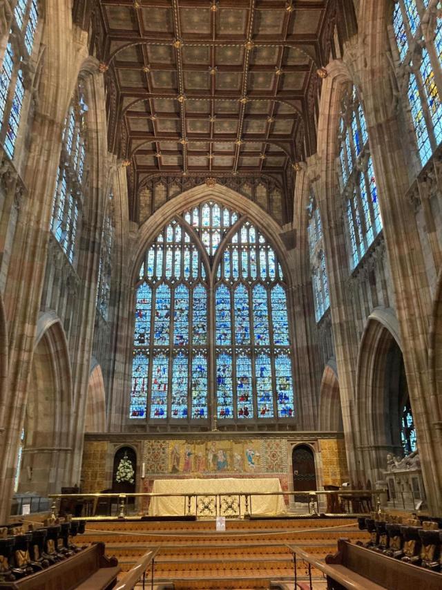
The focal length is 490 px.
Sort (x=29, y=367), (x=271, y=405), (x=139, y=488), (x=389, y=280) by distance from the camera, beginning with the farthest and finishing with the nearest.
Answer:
(x=271, y=405) → (x=139, y=488) → (x=389, y=280) → (x=29, y=367)

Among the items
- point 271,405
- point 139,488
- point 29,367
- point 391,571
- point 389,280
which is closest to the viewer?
point 391,571

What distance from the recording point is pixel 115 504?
1773 centimetres

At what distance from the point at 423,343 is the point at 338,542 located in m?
7.27

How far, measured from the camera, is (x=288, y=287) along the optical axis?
91.1 ft

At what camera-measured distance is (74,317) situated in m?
17.8

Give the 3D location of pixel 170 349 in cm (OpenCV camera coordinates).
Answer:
(-274, 296, 2647)

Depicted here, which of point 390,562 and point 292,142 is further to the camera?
point 292,142

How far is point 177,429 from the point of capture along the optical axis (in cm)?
2466

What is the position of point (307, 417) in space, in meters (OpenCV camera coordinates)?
(4.23, 5.98, 23.97)

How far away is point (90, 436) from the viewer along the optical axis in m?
18.5

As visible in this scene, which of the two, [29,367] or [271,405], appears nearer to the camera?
[29,367]

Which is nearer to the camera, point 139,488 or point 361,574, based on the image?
point 361,574

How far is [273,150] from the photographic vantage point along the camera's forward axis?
2794cm

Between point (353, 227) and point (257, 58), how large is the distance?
9.25 metres

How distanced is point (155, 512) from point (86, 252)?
10291 millimetres

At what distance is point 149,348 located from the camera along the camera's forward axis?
86.7 feet

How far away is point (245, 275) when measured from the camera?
28.6 meters

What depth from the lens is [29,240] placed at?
12805 millimetres

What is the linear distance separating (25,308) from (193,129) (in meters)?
17.0

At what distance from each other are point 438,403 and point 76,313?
1235cm

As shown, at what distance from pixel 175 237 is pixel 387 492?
19143 mm

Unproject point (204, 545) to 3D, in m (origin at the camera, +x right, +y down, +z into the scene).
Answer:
(-0.28, 4.13, 8.11)
